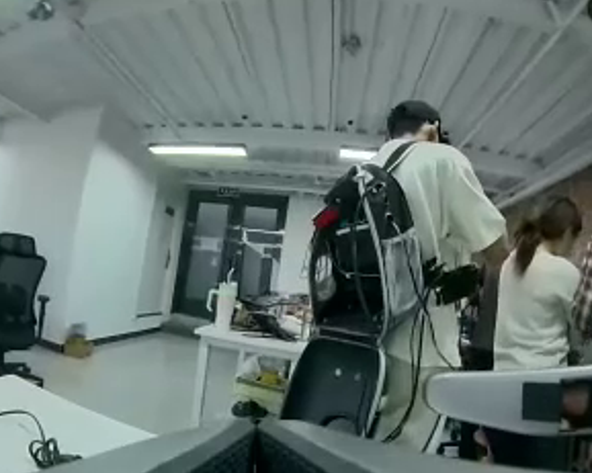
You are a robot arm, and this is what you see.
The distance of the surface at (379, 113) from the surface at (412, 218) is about 2.50 metres.
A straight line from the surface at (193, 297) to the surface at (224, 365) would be 1.63 metres long.
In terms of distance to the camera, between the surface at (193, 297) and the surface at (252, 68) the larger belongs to the surface at (193, 297).
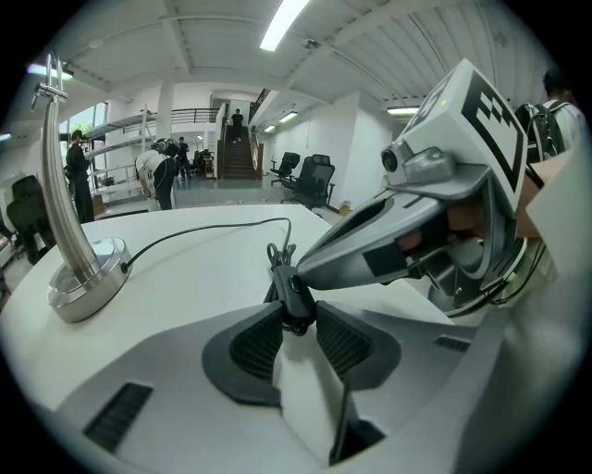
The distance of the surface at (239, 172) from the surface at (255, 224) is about 5.03 metres.
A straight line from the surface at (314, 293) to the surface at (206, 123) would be 7.14 metres long.
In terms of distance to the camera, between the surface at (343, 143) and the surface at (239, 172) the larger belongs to the surface at (239, 172).
